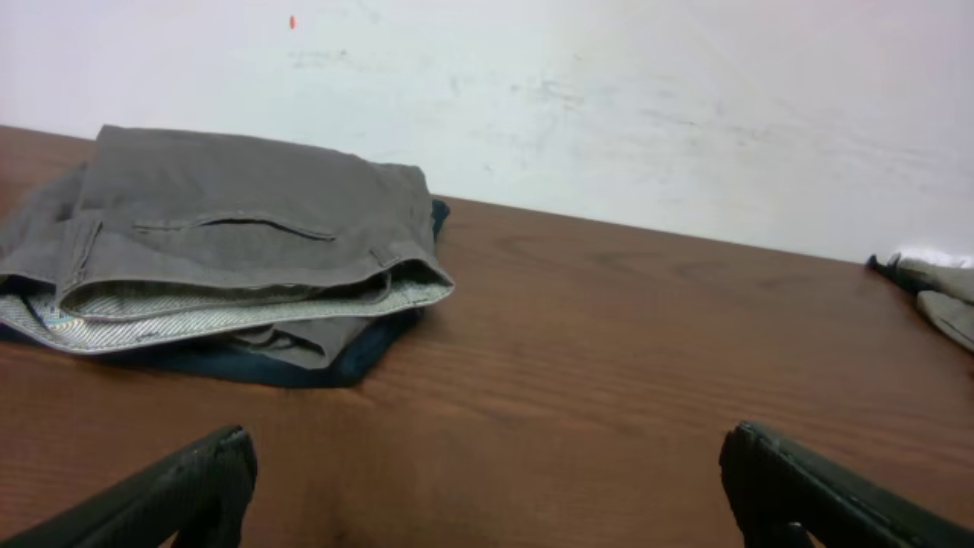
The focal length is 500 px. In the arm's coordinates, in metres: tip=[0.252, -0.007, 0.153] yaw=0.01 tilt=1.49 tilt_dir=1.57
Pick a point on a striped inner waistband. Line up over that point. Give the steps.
Striped inner waistband: pixel (229, 302)
Where the gripper would land: below the picture
Gap right in the picture ≈ -0.125 m
Gap up in the picture ≈ 0.157 m
Picture right, in the arm's axes = (cos(yaw), sin(yaw)) = (cos(0.01), sin(0.01)) = (1.000, 0.010)
Picture up, in the arm's axes = (-sin(yaw), cos(yaw)) = (-0.010, 1.000)
Move = gap right × picture right + gap up × picture up = -0.125 × (1.000, 0.010) + 0.157 × (-0.010, 1.000) = (-0.127, 0.156) m
Goal = tip + move = (0.252, -0.007) + (-0.127, 0.156) = (0.125, 0.149) m
Distance to move = √((-0.127)² + 0.156²) = 0.201 m
Lined up already (within 0.02 m)? 0.201 ≥ 0.02, so no
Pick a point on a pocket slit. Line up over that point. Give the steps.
Pocket slit: pixel (241, 218)
Where the gripper would land: below the picture
Gap right in the picture ≈ -0.157 m
Gap up in the picture ≈ 0.244 m
Picture right, in the arm's axes = (cos(yaw), sin(yaw)) = (cos(0.01), sin(0.01)) = (1.000, 0.010)
Picture up, in the arm's axes = (-sin(yaw), cos(yaw)) = (-0.010, 1.000)
Move = gap right × picture right + gap up × picture up = -0.157 × (1.000, 0.010) + 0.244 × (-0.010, 1.000) = (-0.159, 0.242) m
Goal = tip + move = (0.252, -0.007) + (-0.159, 0.242) = (0.093, 0.235) m
Distance to move = √((-0.159)² + 0.242²) = 0.290 m
Lined up already (within 0.02 m)? 0.290 ≥ 0.02, so no
